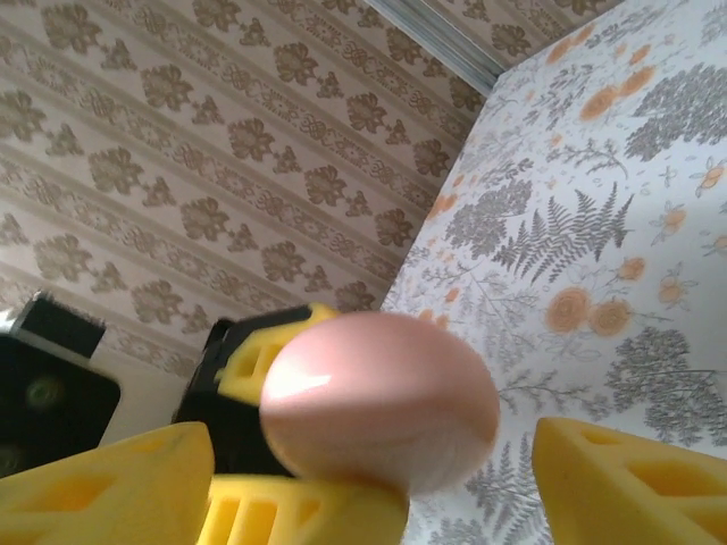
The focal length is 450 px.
What offset, measured in the gripper's frame, separates the fingertips from the case at 381,392? Report lengths in inches. Leave out the unit. Positive means right and down and forward.
=> (+0.0, -0.8, -0.4)
